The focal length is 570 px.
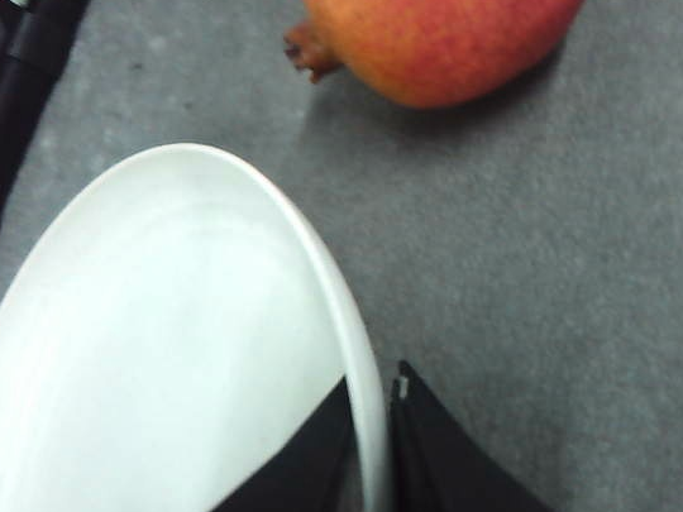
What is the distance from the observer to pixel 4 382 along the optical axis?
230 millimetres

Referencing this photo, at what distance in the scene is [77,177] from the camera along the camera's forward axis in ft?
0.873

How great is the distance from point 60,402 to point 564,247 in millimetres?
188

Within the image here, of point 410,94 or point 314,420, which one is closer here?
point 314,420

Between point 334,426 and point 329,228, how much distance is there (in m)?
0.101

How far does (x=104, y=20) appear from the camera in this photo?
0.948ft

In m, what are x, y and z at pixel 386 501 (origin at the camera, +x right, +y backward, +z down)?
(0.007, -0.092, 0.039)

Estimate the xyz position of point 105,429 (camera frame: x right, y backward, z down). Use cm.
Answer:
(-8.3, -21.1, 6.1)

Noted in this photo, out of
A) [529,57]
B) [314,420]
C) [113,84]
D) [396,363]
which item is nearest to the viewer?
[314,420]

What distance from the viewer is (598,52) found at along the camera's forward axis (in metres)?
0.165

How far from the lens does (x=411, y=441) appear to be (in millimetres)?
95

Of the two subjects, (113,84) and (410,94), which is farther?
(113,84)

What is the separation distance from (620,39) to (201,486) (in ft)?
0.605

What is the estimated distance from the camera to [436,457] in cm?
8.8

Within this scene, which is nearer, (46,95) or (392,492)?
(392,492)

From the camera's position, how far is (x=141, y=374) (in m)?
0.208

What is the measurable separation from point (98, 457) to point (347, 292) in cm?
14.5

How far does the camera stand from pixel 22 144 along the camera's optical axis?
28.5 centimetres

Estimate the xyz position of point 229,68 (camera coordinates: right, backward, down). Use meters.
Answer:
(-0.046, -0.238, -0.077)

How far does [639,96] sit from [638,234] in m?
0.040

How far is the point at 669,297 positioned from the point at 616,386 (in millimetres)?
26

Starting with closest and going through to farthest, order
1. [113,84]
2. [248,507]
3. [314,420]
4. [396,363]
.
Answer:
[248,507], [314,420], [396,363], [113,84]

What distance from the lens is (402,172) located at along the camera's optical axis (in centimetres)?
18.4
